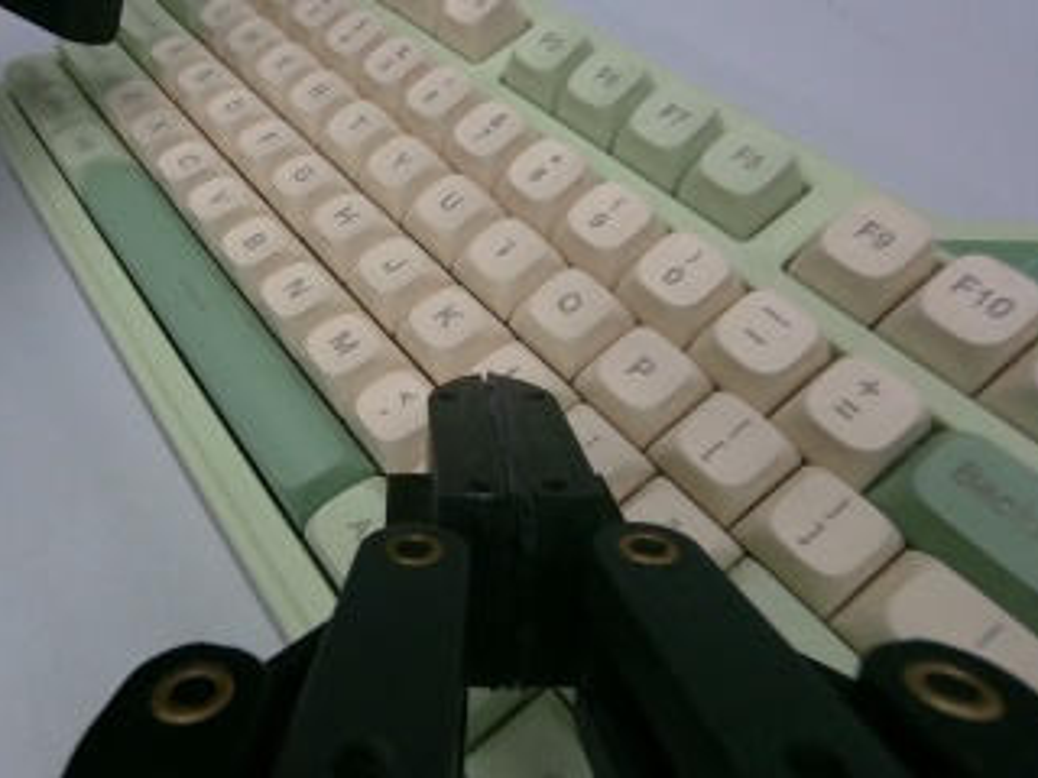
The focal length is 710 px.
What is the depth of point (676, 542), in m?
0.067
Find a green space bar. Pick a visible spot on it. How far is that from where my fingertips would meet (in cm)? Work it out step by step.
Where the fingertips would meet: at (479, 429), depth ≈ 11.2 cm
Green space bar: at (306, 458), depth ≈ 12.9 cm
Forward = object depth - fingertip depth = 12.9 - 11.2 = 1.7 cm
Right of the fingertips ≈ -3.0 cm
Down from the fingertips ≈ 0.6 cm
Total distance = sqrt(forward^2 + right^2 + down^2) = sqrt(1.7^2 + (-3.0)^2 + 0.6^2) = 3.5 cm
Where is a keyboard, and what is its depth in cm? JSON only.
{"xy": [381, 199], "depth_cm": 16.4}
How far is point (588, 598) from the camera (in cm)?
6.7
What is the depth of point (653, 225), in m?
0.137
